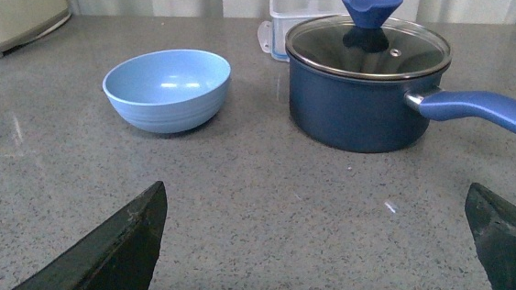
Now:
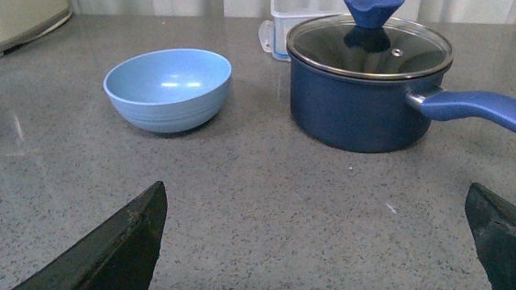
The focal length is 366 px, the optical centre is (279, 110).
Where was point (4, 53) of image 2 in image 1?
[3, 54]
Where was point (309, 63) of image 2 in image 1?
[308, 64]
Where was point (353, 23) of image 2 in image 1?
[351, 23]
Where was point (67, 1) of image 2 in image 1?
[66, 2]
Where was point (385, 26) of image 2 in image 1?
[383, 26]
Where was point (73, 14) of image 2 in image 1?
[72, 15]
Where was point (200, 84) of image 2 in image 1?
[199, 85]
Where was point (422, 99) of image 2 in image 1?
[421, 99]
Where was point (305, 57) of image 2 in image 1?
[304, 57]
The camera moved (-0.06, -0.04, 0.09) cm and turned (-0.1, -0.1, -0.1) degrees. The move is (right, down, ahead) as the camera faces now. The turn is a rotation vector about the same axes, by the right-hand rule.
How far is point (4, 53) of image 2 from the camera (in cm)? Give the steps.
Same point in image 1: (3, 54)
Lens distortion: small
With the camera's turn undone = (3, 54) rotated by (0.1, 0.1, 0.1) degrees = (4, 53)
Disparity in x = 4 − 4 = 0 px, too small to triangulate
Depth ≈ 59.1 cm
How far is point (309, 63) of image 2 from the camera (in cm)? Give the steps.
Same point in image 1: (308, 64)
Lens distortion: small
With the camera's turn undone = (308, 64) rotated by (0.1, 0.1, 0.1) degrees = (309, 63)
Disparity in x = 309 − 309 = 0 px, too small to triangulate
Depth ≈ 34.2 cm
